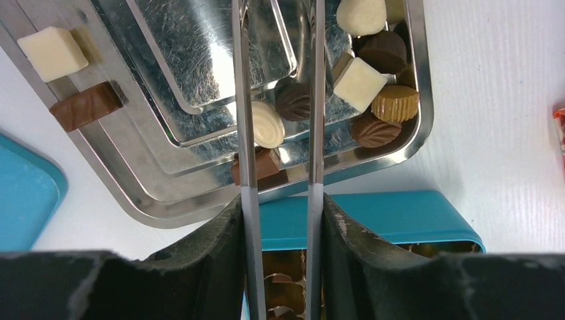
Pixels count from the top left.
Quick one, camera's view: which side of the cream cube at pixel <50, 47> is closer to the gripper, right or left?
=> Right.
Turn this picture through a half turn: is the tray at pixel <158, 150> then on the right or left of it?
=> Right.
